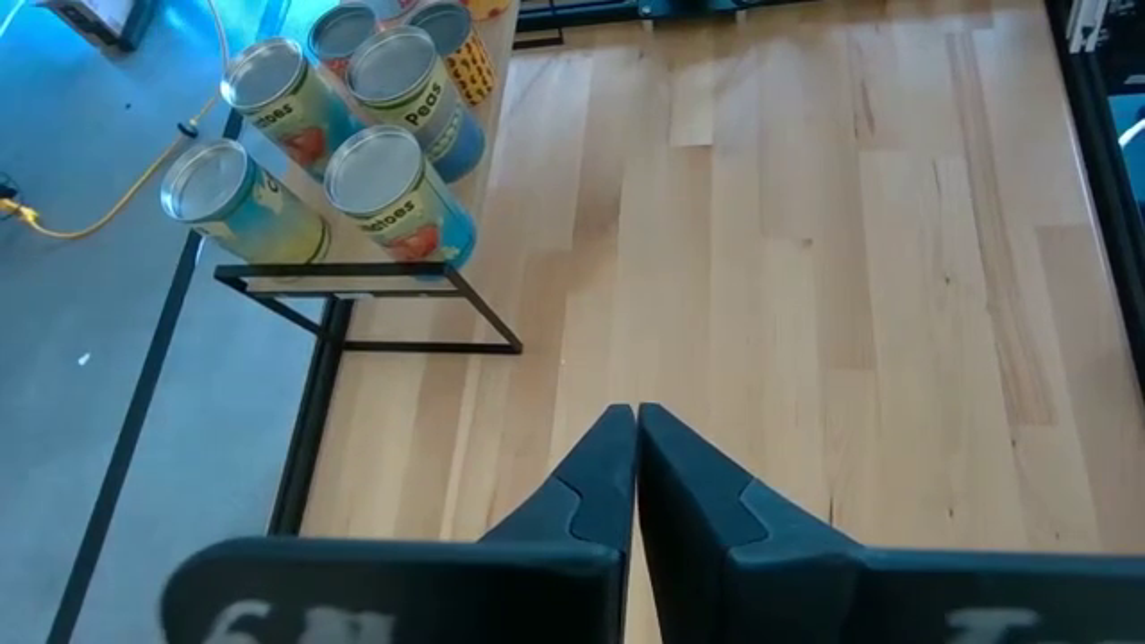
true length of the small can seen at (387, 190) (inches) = 4.5
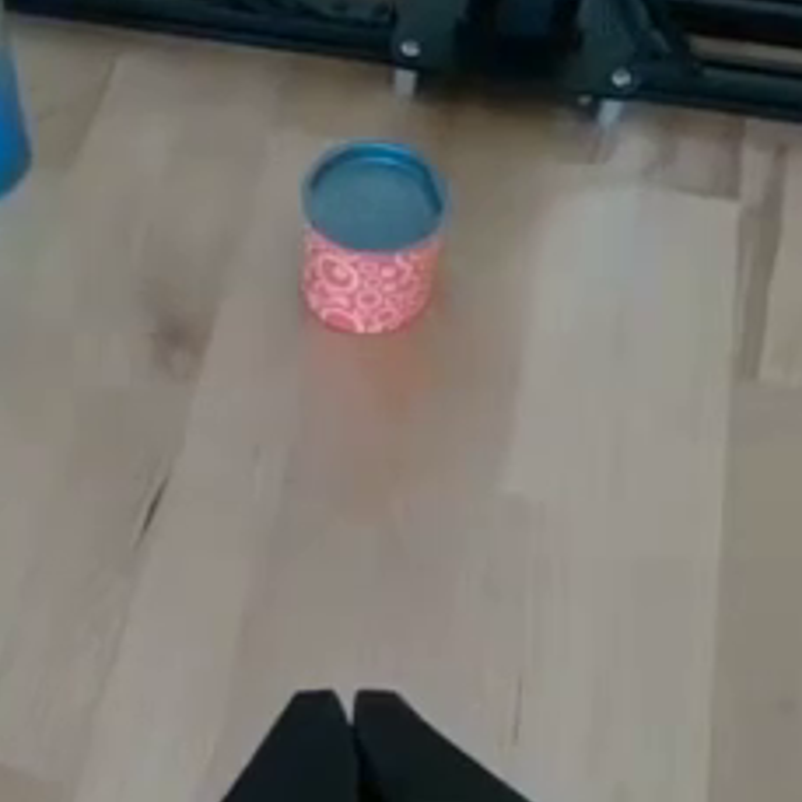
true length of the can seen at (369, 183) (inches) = 3.3
